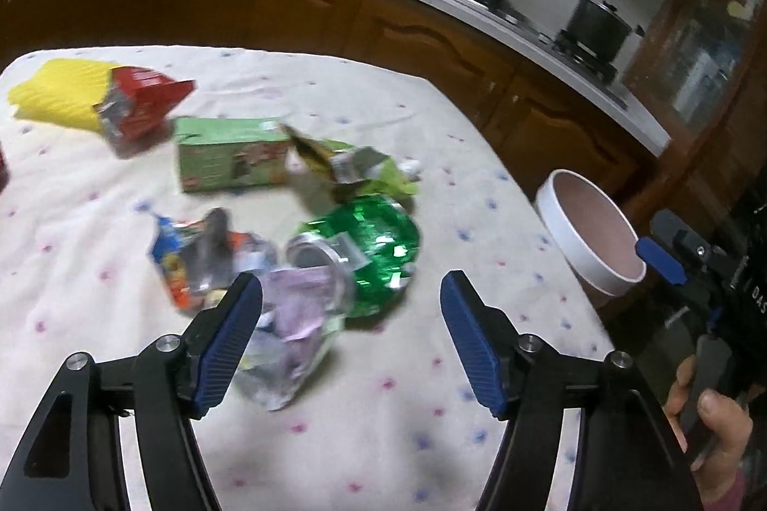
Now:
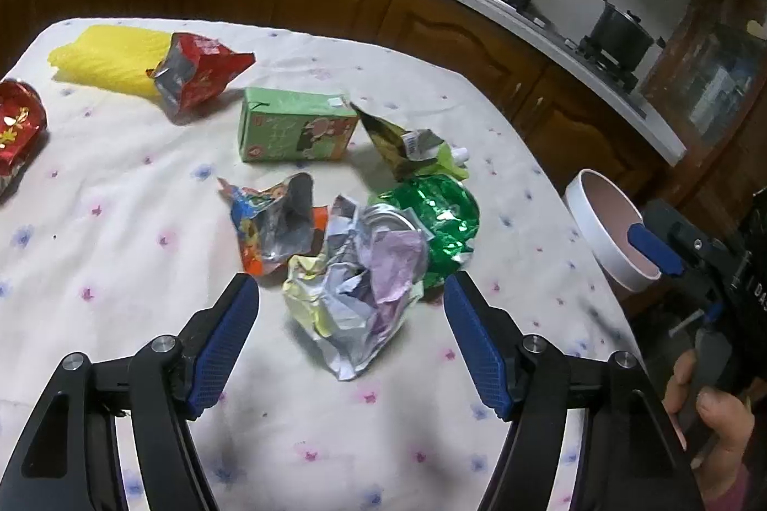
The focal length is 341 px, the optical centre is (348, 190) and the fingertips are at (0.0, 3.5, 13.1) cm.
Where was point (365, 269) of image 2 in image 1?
[275, 306]
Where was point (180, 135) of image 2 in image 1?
[124, 169]
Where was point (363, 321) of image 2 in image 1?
[277, 357]
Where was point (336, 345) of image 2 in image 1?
[261, 377]
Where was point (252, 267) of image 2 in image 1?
[180, 299]
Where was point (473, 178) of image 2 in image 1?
[428, 191]
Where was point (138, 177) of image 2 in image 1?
[84, 213]
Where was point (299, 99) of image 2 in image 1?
[231, 126]
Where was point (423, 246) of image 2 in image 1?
[331, 282]
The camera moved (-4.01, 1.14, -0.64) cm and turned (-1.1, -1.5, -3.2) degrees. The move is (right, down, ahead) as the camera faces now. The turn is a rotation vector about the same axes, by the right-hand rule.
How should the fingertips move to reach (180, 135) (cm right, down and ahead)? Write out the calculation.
In image 1: (124, 169)
Lens distortion: too large to triangulate
Depth by eye ≈ 23.7 cm
Right of the camera ≈ -12.8 cm
Down from the camera ≈ -4.2 cm
Offset = (right, down, depth) - fingertips = (-12.8, -4.2, 23.7) - (0.0, 3.5, 13.1) = (-12.8, -7.7, 10.6) cm
Between the fingers? no
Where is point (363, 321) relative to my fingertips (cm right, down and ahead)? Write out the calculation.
In image 1: (277, 357)
Lens distortion: too large to triangulate
Depth by eye ≈ 14.6 cm
Right of the camera ≈ 0.7 cm
Down from the camera ≈ 5.9 cm
Offset = (right, down, depth) - fingertips = (0.7, 5.9, 14.6) - (0.0, 3.5, 13.1) = (0.7, 2.4, 1.5) cm
Between the fingers? no
